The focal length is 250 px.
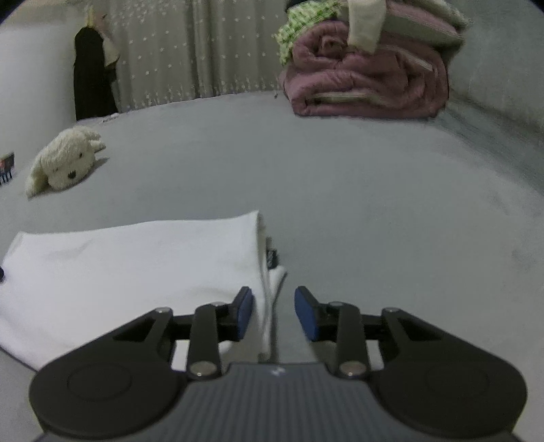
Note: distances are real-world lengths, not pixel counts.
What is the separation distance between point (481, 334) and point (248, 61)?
2.333 m

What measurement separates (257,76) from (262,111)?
1544 millimetres

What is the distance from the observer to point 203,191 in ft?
1.059

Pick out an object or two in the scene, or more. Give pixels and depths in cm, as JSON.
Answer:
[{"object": "garment", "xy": [136, 265], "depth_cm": 19.6}]

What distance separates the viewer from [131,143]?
0.570 metres

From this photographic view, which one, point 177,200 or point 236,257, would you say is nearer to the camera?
point 236,257

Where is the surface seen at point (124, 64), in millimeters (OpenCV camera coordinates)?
(-1465, -1619, 1669)

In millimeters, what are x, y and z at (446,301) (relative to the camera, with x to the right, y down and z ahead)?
(136, 54, 165)

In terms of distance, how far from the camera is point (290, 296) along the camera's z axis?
18.5cm

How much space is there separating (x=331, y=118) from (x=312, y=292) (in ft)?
1.877

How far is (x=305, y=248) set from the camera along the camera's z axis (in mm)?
225

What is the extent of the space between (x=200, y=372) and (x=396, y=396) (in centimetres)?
4.7

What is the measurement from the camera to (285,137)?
0.489 metres

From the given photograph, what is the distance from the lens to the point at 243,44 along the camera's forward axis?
5.605 feet

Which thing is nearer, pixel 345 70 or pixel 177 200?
pixel 177 200

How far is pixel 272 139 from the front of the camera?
1.567 ft

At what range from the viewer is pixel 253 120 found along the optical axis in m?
0.632

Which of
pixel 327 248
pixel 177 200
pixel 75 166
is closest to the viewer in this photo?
pixel 327 248
